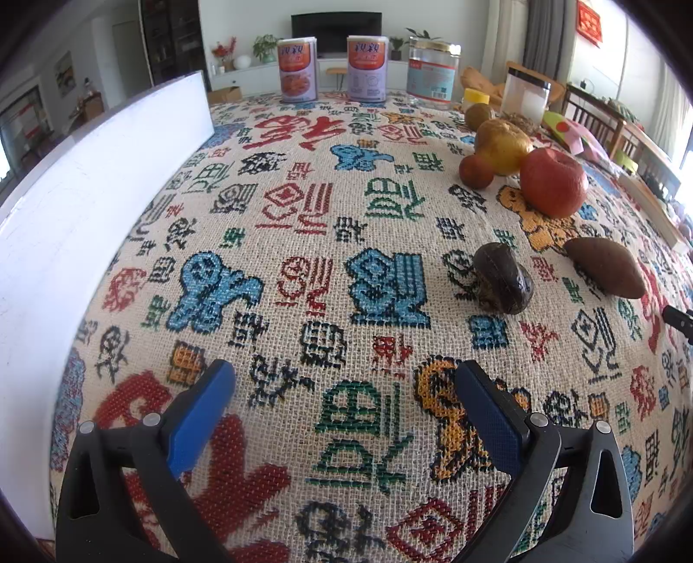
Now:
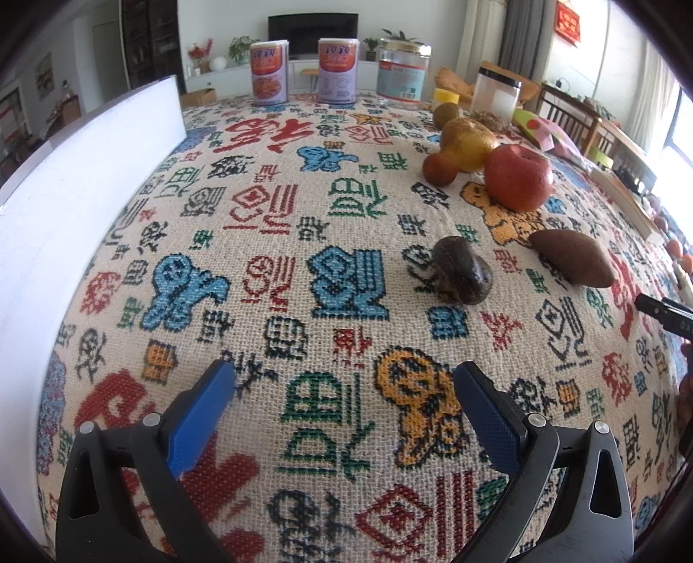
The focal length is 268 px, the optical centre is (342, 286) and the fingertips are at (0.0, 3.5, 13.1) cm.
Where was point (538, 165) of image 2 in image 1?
[573, 170]
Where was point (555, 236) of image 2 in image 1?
[589, 244]
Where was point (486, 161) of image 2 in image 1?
[521, 165]
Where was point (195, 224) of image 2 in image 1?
[226, 221]
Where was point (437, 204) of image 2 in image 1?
[475, 208]
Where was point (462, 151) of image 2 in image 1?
[498, 153]
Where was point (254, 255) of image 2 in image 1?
[289, 256]
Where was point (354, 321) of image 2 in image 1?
[395, 329]
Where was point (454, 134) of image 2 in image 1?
[490, 135]
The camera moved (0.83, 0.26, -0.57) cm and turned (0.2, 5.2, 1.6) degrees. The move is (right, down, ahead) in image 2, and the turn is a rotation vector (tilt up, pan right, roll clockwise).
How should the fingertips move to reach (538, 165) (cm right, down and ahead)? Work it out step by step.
Same point in image 1: (573, 170)
Lens distortion: too large to triangulate
Estimated depth ~ 16.7 cm
Right of the camera ~ 16.8 cm
Down from the camera ~ -10.4 cm
From the fingertips = (right, down, depth) - fingertips = (16.8, -10.4, 16.7) - (0.0, 3.5, 13.1) = (16.8, -13.9, 3.6) cm
Between the fingers? no
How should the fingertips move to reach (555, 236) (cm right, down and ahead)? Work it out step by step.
Same point in image 1: (589, 244)
Lens distortion: too large to triangulate
Estimated depth ~ 15.8 cm
Right of the camera ~ 16.6 cm
Down from the camera ~ -3.9 cm
From the fingertips = (right, down, depth) - fingertips = (16.6, -3.9, 15.8) - (0.0, 3.5, 13.1) = (16.6, -7.4, 2.7) cm
Between the fingers? no
